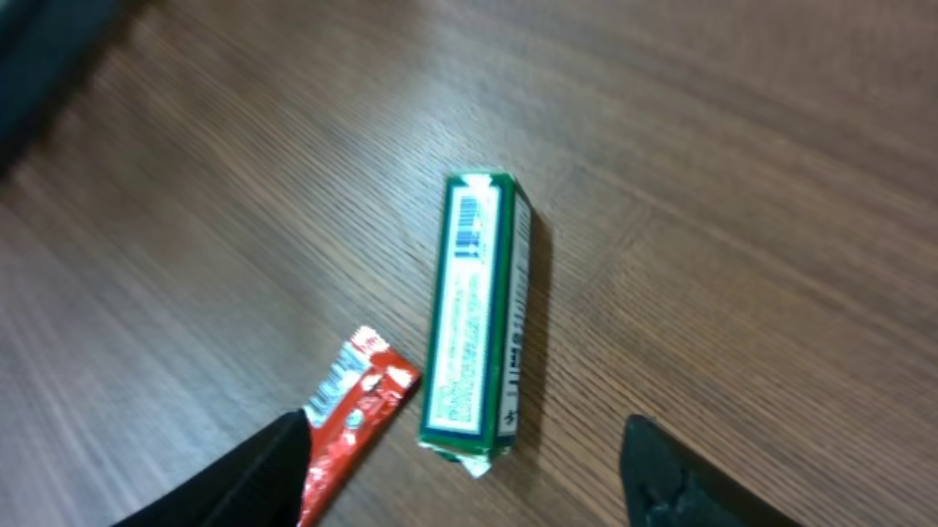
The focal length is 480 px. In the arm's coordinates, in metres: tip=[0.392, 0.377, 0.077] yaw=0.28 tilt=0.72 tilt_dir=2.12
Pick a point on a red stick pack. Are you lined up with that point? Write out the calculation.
Red stick pack: at (356, 400)
Spot straight below the gripper: (510, 418)
Offset right in the image ≈ -0.064 m
Offset up in the image ≈ 0.005 m
Image right, in the arm's axes = (cos(yaw), sin(yaw)) = (cos(0.28), sin(0.28)) = (0.961, 0.276)
Image up, in the arm's axes = (-sin(yaw), cos(yaw)) = (-0.276, 0.961)
Move = offset right × image right + offset up × image up = -0.064 × (0.961, 0.276) + 0.005 × (-0.276, 0.961) = (-0.063, -0.013) m
New position = tip + move = (0.392, 0.377) + (-0.063, -0.013) = (0.329, 0.364) m
Length of the move = √((-0.063)² + (-0.013)²) = 0.064 m
Lined up (within 0.02 m)? 0.064 ≥ 0.02, so no
